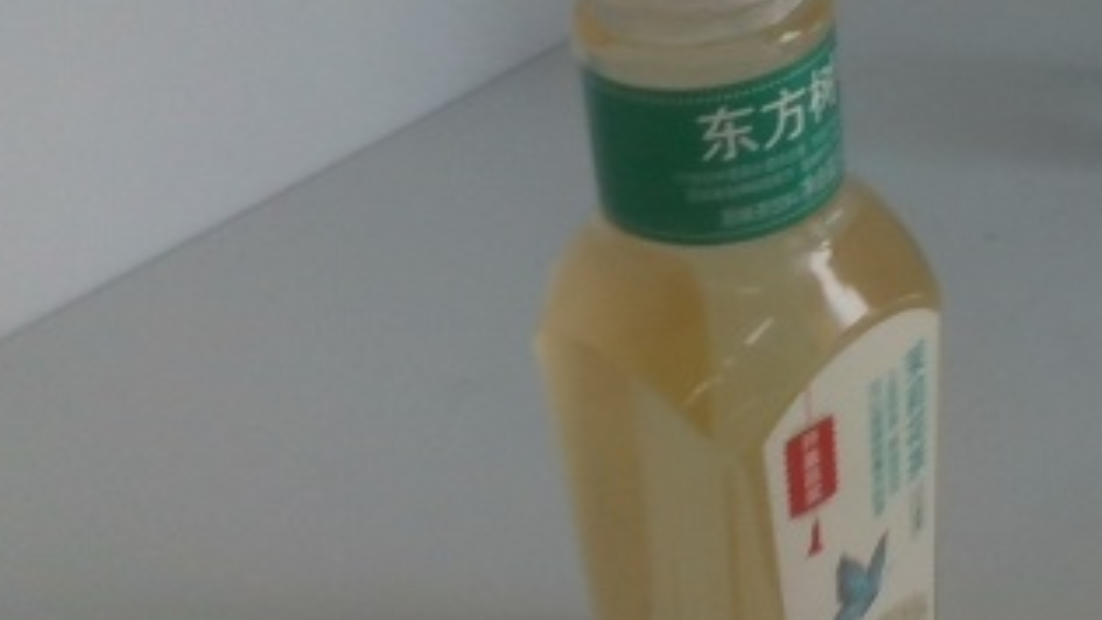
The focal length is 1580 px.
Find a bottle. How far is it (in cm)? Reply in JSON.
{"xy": [743, 302], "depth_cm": 23.9}
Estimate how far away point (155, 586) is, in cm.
41.0
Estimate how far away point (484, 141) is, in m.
0.578
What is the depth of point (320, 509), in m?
0.429
